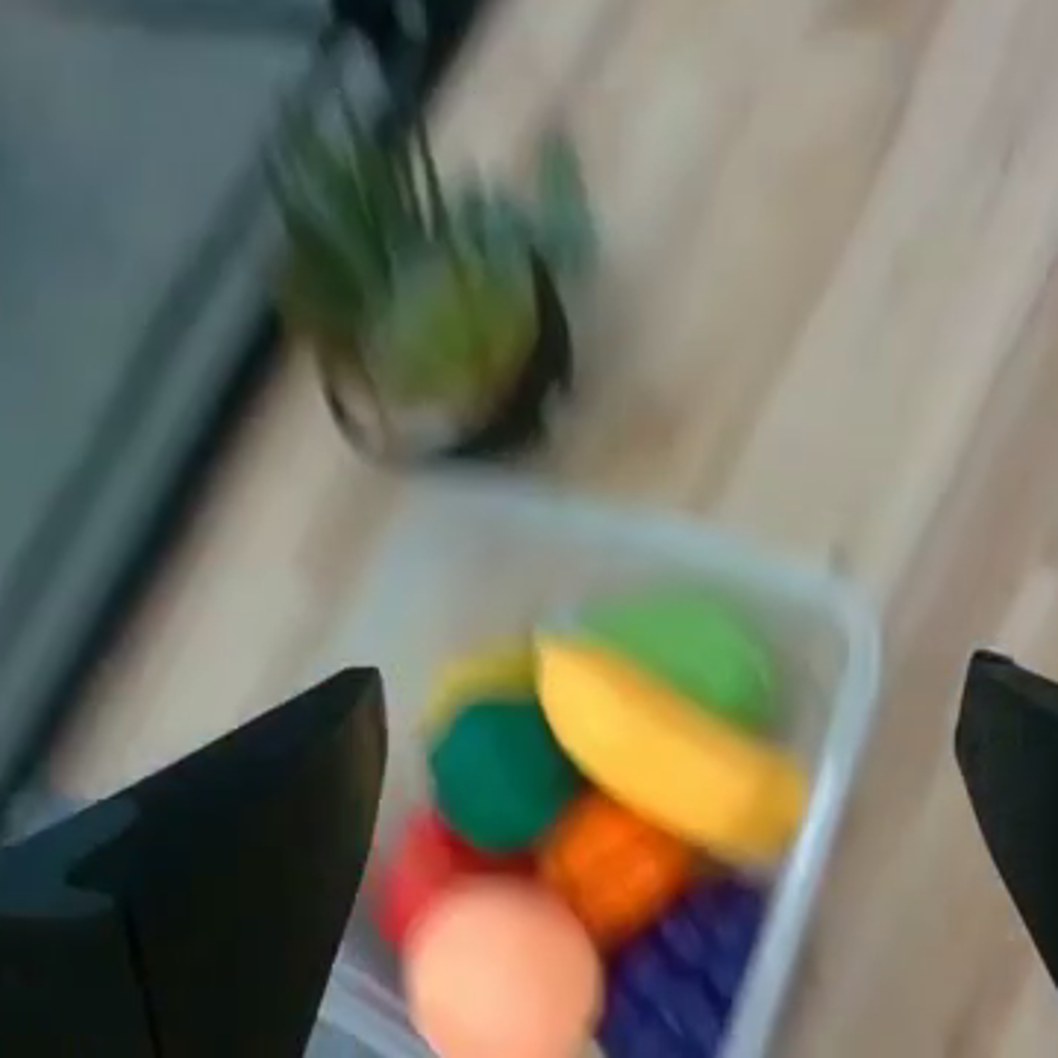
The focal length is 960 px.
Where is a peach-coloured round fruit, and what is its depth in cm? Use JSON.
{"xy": [498, 950], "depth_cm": 25.3}
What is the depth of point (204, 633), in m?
0.44
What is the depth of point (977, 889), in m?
0.27
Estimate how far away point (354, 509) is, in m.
0.42
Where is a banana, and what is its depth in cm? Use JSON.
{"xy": [662, 753], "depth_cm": 25.9}
